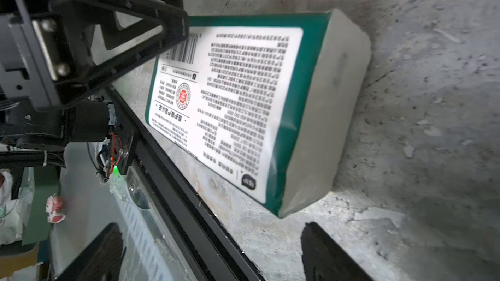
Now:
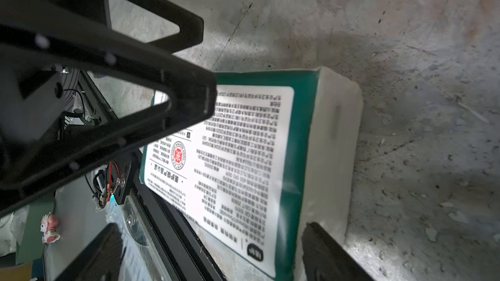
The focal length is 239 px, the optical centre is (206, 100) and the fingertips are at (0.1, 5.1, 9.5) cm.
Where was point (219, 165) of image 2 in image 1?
[222, 104]
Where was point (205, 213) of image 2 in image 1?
[205, 149]
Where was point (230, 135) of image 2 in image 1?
[234, 76]
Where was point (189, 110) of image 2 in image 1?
[174, 34]
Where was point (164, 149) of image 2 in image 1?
[169, 91]
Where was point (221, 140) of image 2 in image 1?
[225, 81]
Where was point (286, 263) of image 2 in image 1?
[276, 191]
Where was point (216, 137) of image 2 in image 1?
[221, 78]
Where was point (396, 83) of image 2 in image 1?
[379, 20]
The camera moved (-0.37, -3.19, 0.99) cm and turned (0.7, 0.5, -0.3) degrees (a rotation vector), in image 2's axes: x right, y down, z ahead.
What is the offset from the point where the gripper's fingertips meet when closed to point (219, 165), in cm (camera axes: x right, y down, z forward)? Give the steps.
In image 1: (222, 104)
Lens distortion: small
Corrected for the turn = (222, 104) rotated by (-0.7, -0.5, 0.3) degrees = (220, 107)
Shift in y = 107 - 165 = -58 px
Pixels from centre = 107 - 100 = 7 px
Depth = (focal length × move down - pixels from centre × move ahead) / shift = (239 × (-3.19) - 7 × 0.99) / (-58) = (-762.41 - 6.93) / (-58) = -769.34 / (-58) = 13.3 cm
Right of the camera ≈ 0.8 cm
Down from the camera ≈ 3.4 cm
From the fingertips = (right, down, depth) - fingertips = (0.8, 3.4, 13.3) - (0.1, 5.1, 9.5) = (0.7, -1.7, 3.8) cm
Would the fingertips close on that exact spot? no
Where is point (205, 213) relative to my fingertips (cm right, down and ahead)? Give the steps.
In image 1: (205, 149)
Lens distortion: small
Corrected for the turn = (205, 149) rotated by (-0.7, -0.5, 0.3) degrees = (203, 152)
Shift in y = 152 - 213 = -61 px
Pixels from centre = 152 - 100 = 52 px
Depth = (focal length × move down - pixels from centre × move ahead) / shift = (239 × (-3.19) - 52 × 0.99) / (-61) = (-762.41 - 51.48) / (-61) = -813.89 / (-61) = 13.3 cm
Right of the camera ≈ 0.0 cm
Down from the camera ≈ 5.9 cm
From the fingertips = (right, down, depth) - fingertips = (0.0, 5.9, 13.3) - (0.1, 5.1, 9.5) = (-0.1, 0.8, 3.8) cm
Would the fingertips close on that exact spot? no
